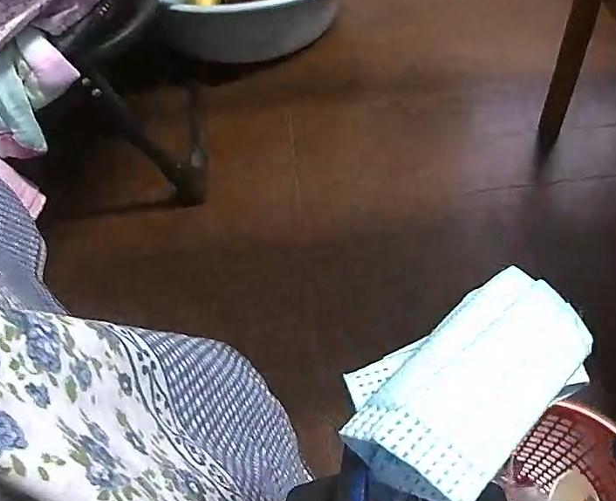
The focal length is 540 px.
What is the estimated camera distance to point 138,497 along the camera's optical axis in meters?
0.132

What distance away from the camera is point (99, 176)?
2.632 feet

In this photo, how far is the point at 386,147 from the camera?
2.470ft

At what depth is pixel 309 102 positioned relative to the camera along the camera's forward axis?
0.822 m

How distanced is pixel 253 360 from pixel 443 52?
603mm

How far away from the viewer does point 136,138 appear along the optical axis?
0.628m

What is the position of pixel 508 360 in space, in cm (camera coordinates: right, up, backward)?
(3.8, -2.1, -9.7)

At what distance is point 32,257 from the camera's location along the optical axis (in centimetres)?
51.1

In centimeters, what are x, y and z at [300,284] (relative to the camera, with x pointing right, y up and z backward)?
(-0.9, -4.0, -65.2)

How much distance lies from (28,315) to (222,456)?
0.403 feet

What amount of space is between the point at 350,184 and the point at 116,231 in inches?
13.27

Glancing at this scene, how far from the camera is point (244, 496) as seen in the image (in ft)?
0.695

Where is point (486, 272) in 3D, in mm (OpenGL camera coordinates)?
(216, -25, -627)

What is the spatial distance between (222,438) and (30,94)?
1.402 feet

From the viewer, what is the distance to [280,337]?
619mm

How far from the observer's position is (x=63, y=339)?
16.2cm

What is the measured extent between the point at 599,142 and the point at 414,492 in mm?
788

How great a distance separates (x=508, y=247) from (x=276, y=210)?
1.002ft

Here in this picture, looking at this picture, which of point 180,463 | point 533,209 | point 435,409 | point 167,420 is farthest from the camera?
point 533,209

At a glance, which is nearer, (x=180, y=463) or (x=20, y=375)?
(x=20, y=375)

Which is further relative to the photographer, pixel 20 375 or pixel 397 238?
pixel 397 238

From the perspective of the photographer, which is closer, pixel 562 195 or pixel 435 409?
pixel 435 409

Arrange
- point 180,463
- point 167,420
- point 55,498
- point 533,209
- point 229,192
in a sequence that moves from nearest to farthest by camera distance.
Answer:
point 55,498 < point 180,463 < point 167,420 < point 533,209 < point 229,192
